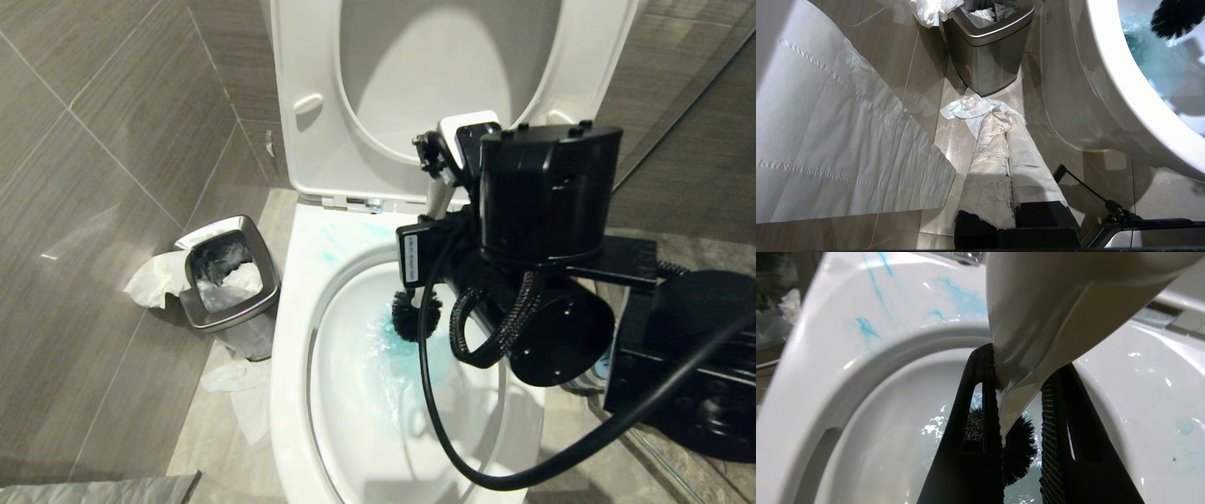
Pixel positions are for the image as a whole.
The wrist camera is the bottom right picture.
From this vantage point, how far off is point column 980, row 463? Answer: 79 millimetres
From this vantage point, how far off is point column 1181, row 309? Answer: 263 millimetres
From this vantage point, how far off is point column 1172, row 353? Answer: 285 millimetres
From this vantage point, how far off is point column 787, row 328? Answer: 507 millimetres
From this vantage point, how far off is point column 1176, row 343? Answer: 286 millimetres
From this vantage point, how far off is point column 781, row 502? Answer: 279 millimetres
